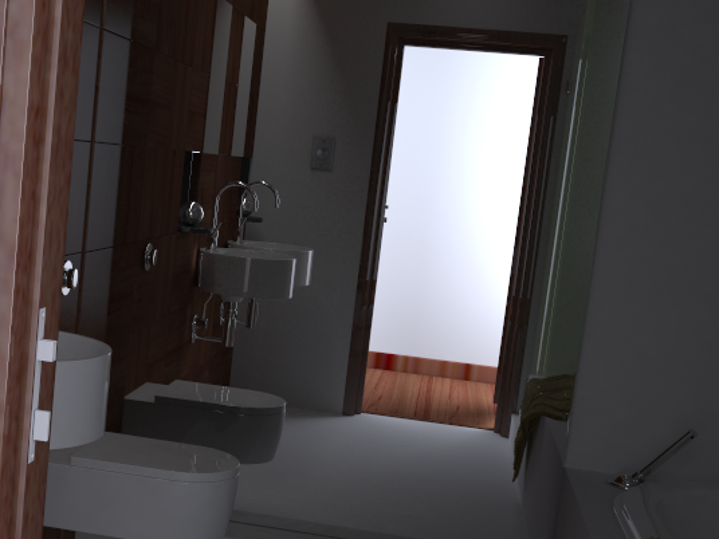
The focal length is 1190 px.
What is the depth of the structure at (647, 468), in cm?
333.8
